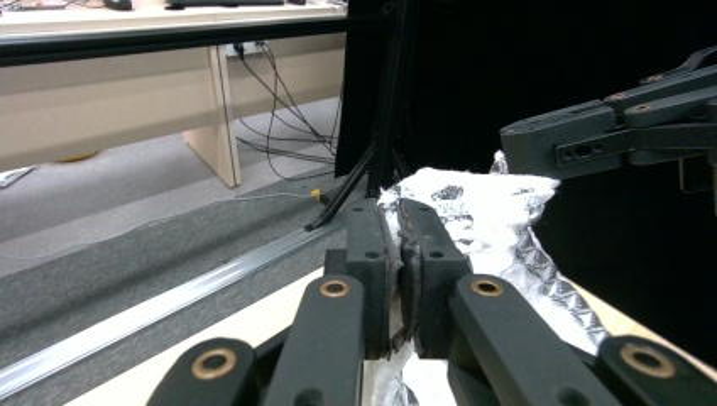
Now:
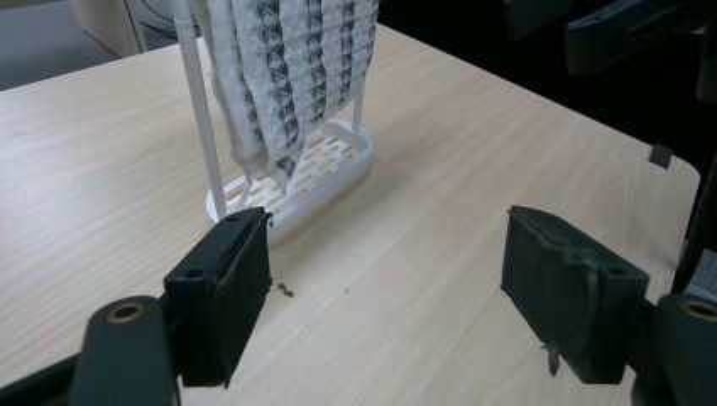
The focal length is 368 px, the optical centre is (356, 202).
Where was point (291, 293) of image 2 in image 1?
out of view
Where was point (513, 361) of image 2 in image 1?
out of view
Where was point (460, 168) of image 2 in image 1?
out of view
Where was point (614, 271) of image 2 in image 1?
on the gripper
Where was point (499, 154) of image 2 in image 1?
out of view
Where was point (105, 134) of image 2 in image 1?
out of view
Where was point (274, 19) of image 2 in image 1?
out of view
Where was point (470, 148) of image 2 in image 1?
out of view
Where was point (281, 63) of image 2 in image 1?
out of view
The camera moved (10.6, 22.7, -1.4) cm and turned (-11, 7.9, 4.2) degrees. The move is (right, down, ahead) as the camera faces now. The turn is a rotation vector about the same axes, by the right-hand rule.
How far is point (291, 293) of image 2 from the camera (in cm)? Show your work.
Same point in image 1: out of view, so can't triangulate
Depth by eye ≈ 25.3 cm
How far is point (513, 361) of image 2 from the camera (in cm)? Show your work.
Same point in image 1: out of view, so can't triangulate
Depth by eye ≈ 23.9 cm
